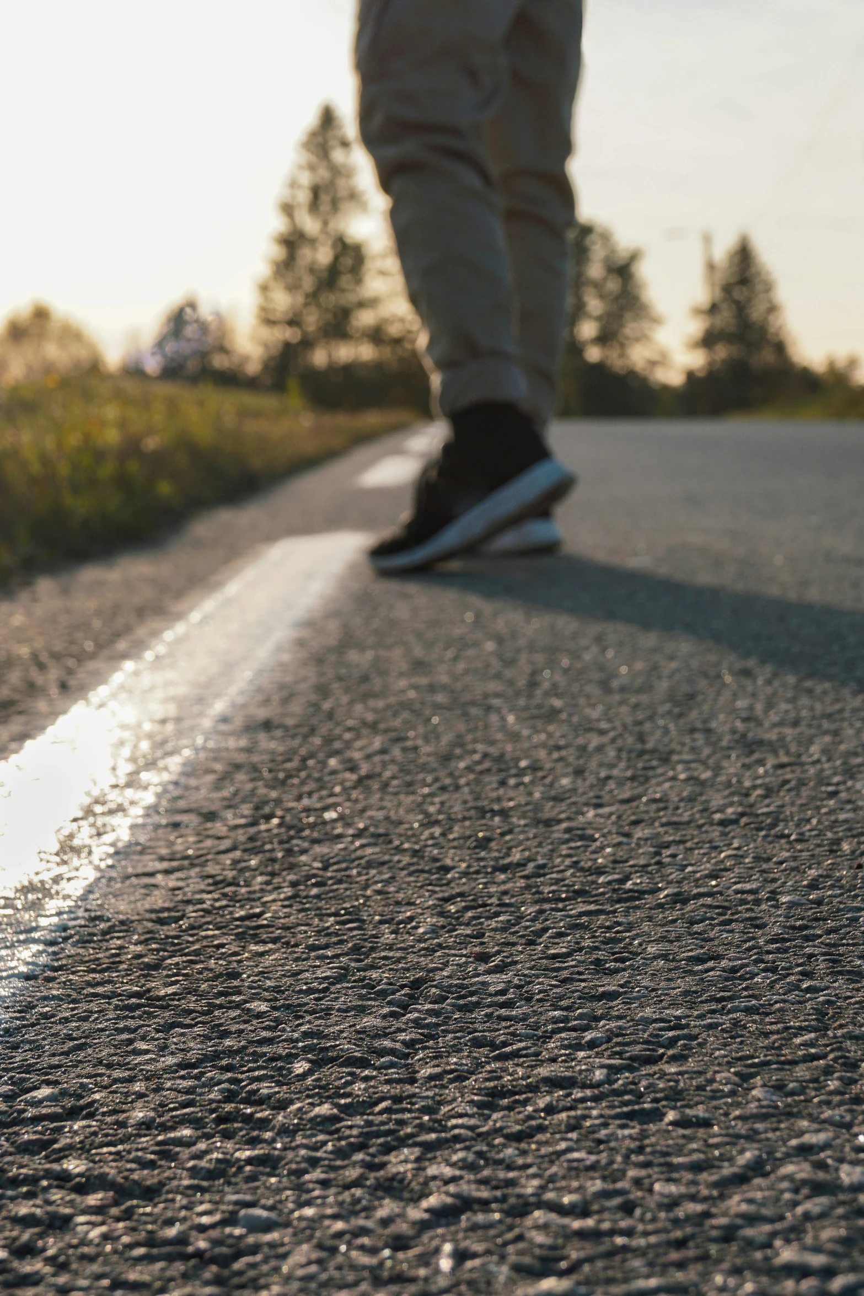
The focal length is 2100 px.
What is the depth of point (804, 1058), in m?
1.382
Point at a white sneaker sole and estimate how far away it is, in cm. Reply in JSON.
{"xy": [486, 517], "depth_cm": 256.6}
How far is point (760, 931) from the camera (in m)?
1.497
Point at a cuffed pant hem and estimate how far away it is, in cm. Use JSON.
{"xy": [478, 385], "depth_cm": 253.6}
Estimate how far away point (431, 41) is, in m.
2.434
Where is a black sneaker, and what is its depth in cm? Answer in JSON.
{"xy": [476, 487], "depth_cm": 256.4}
